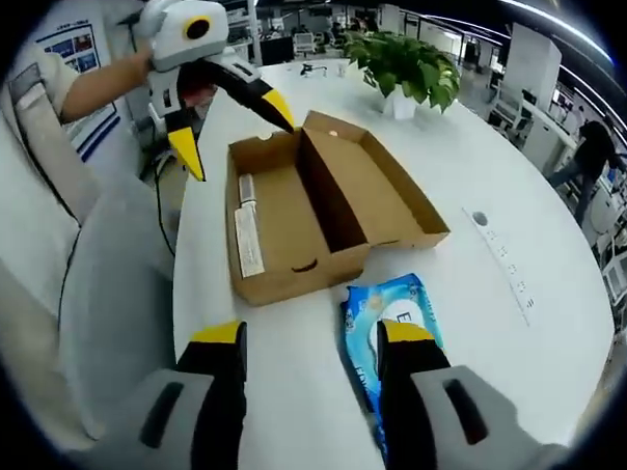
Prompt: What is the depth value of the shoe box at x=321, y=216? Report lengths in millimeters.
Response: 372

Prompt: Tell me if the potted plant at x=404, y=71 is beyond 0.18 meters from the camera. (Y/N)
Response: Y

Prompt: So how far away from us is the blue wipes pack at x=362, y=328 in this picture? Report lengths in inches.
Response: 9.2

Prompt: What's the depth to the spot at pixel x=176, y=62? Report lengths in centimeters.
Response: 12.7

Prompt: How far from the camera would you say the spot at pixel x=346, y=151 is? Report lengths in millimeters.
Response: 405

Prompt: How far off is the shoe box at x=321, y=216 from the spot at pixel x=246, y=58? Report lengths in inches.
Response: 91.0

